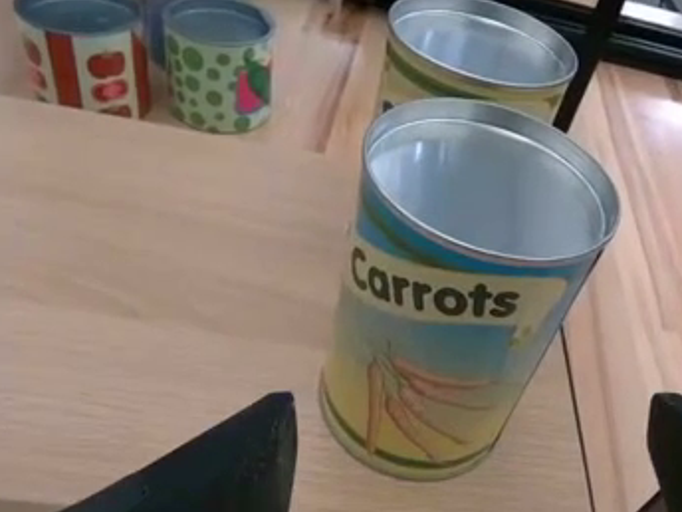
How far should the hand move laterally to line up with the green-dotted can @ (x=221, y=26)? Reply in plain English.
=> Around 12.8 centimetres left.
Along the line the hand is pointing, how far ahead of the fingertips does the green-dotted can @ (x=221, y=26) lie? Reply in plain English.
=> I'd say 30.9 centimetres.
